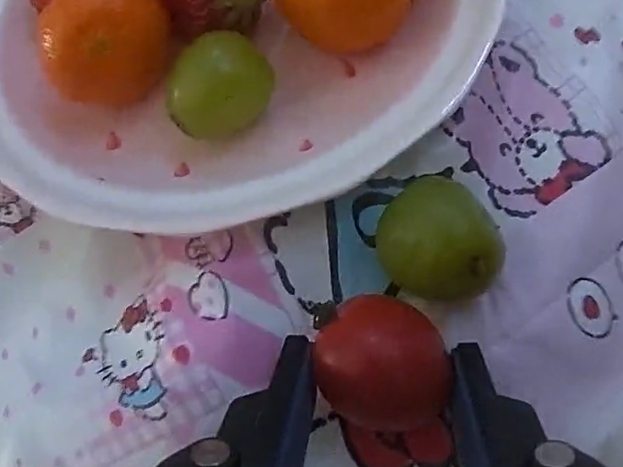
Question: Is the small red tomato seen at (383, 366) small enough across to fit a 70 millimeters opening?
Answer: Yes

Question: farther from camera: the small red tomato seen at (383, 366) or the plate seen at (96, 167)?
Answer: The plate

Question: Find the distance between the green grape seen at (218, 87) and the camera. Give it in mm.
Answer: 138 millimeters

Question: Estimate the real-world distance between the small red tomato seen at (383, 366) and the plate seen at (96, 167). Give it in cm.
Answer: 10 centimeters

